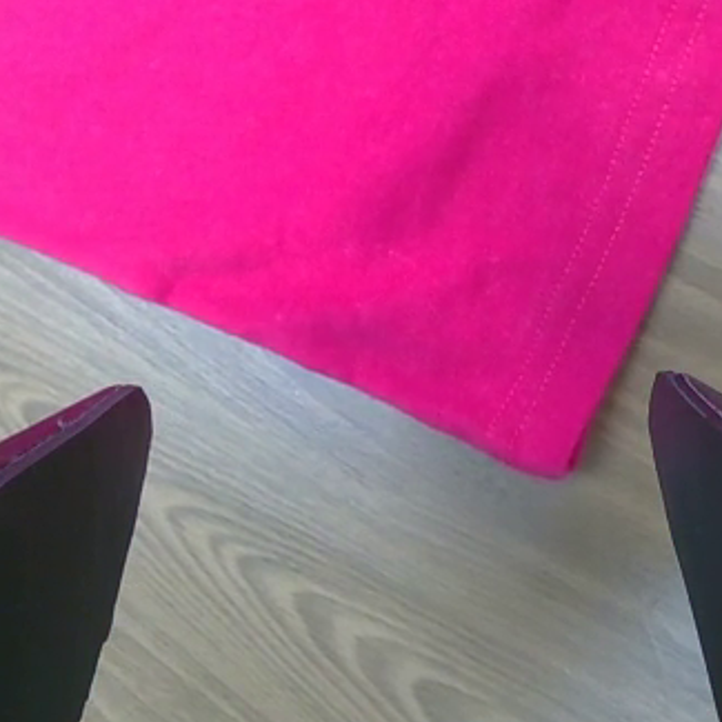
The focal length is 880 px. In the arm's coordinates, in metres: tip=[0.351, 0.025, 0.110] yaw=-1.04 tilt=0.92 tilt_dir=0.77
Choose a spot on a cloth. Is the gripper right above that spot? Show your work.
Cloth: pixel (345, 47)
Going straight down, the gripper lands at: (506, 359)
Offset right in the picture ≈ -0.042 m
Offset up in the picture ≈ 0.084 m
Picture right, in the arm's axes = (cos(yaw), sin(yaw)) = (cos(-1.04), sin(-1.04)) = (0.506, -0.862)
Picture up, in the arm's axes = (-sin(yaw), cos(yaw)) = (0.862, 0.506)
Move = offset right × picture right + offset up × picture up = -0.042 × (0.506, -0.862) + 0.084 × (0.862, 0.506) = (0.051, 0.079) m
Target = tip + move = (0.351, 0.025) + (0.051, 0.079) = (0.402, 0.104) m
Distance to move = √(0.051² + 0.079²) = 0.094 m
Lined up (within 0.02 m)? 0.094 ≥ 0.02, so no
